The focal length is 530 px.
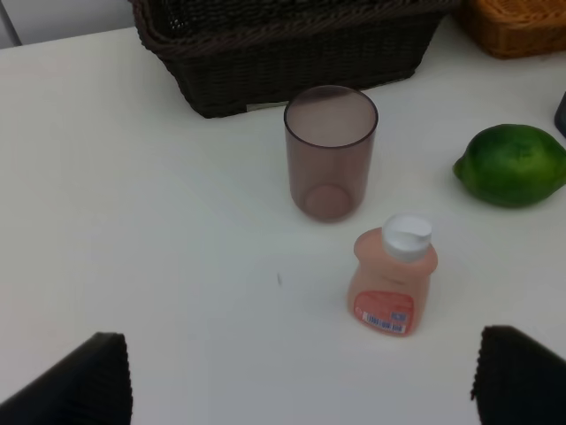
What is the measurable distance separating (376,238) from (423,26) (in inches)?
10.20

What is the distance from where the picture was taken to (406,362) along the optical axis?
382 mm

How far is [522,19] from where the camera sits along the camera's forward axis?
529mm

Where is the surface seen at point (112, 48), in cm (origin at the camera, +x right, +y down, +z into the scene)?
(-20.4, -19.4, 62.9)

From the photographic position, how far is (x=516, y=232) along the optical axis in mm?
450

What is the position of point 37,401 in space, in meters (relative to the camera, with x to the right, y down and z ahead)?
(-0.041, 0.031, 0.089)

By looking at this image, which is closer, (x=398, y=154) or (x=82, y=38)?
(x=398, y=154)

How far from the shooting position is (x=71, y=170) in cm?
50.9

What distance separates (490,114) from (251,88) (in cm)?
23.9

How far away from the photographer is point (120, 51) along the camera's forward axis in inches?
24.61

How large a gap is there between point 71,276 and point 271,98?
0.252 metres

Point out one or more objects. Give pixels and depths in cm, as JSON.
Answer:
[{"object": "pink bottle", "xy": [393, 275], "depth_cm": 32.8}, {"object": "dark basket", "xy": [283, 44], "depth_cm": 47.3}, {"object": "lime", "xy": [512, 165], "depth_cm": 42.2}]

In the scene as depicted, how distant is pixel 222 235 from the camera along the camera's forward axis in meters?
0.456

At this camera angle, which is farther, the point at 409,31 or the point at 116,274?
the point at 409,31

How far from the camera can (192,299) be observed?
0.418 meters

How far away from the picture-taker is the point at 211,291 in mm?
422

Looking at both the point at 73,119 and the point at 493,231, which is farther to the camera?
the point at 73,119

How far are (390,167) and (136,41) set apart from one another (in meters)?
0.346
